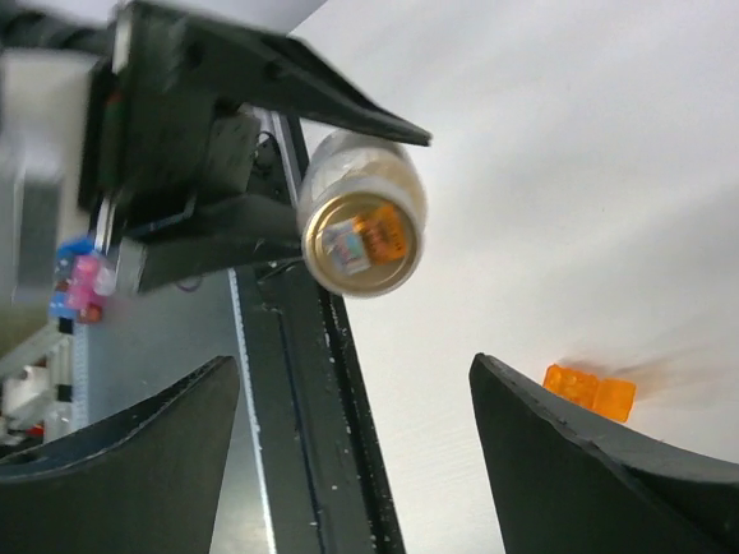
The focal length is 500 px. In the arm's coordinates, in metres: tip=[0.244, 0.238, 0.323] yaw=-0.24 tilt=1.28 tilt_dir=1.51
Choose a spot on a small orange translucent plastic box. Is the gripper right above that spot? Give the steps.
Small orange translucent plastic box: pixel (609, 396)
Where the gripper would land: (555, 439)
Gap right in the image ≈ 0.047 m
Gap up in the image ≈ 0.025 m
Image right, in the arm's axes = (cos(yaw), sin(yaw)) = (cos(-0.24), sin(-0.24)) = (0.971, -0.238)
Image up, in the arm's axes = (-sin(yaw), cos(yaw)) = (0.238, 0.971)
Move = gap right * image right + gap up * image up = 0.047 * (0.971, -0.238) + 0.025 * (0.238, 0.971) = (0.052, 0.013) m
New position = tip + move = (0.244, 0.238) + (0.052, 0.013) = (0.296, 0.251) m
Length of the move = sqrt(0.052^2 + 0.013^2) = 0.054 m
Lined up (within 0.02 m)? 0.054 >= 0.02, so no
